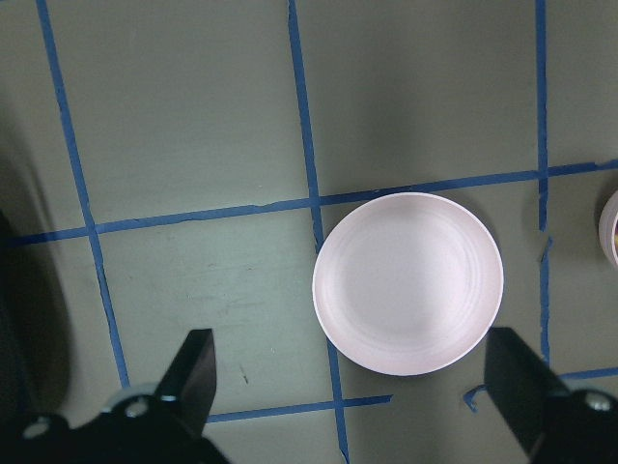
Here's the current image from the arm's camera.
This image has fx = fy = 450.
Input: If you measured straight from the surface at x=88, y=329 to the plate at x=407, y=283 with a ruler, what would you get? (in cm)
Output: 35.8
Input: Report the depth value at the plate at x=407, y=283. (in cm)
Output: 49.2
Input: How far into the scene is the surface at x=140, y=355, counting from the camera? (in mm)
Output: 510
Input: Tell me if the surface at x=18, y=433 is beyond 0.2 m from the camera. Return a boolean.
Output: false
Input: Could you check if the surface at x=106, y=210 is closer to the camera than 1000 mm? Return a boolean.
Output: true
